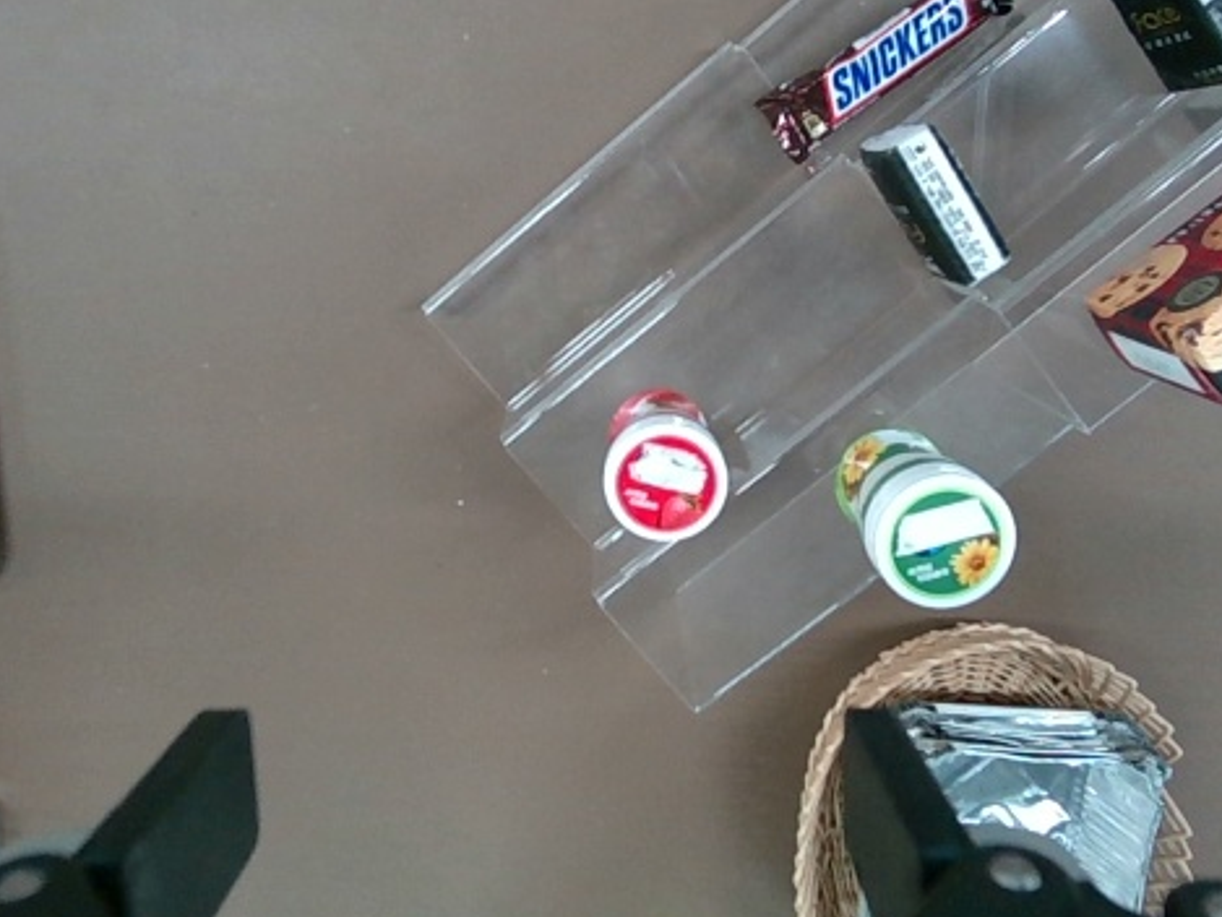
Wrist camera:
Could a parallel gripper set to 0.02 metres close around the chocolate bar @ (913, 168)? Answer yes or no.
No.
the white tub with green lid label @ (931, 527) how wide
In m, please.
0.048 metres.
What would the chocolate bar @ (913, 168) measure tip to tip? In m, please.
0.072 metres.
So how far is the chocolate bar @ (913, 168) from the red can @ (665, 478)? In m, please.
0.163 metres.
